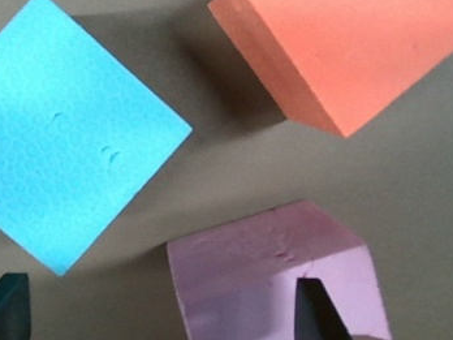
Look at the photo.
**To crop this photo so the orange block at <365, 3> stays in but the pink block at <237, 270> is cut off, which side should I trim from, left or right?**
left

**If this photo were rotated 90 degrees clockwise, would the pink block at <237, 270> end up above or below the light blue block at <47, 136>?**
below

**In a pixel editor, which arrow, left or right, would you hold to drag a marker placed on the light blue block at <47, 136> over to the orange block at <365, 3>?**
right

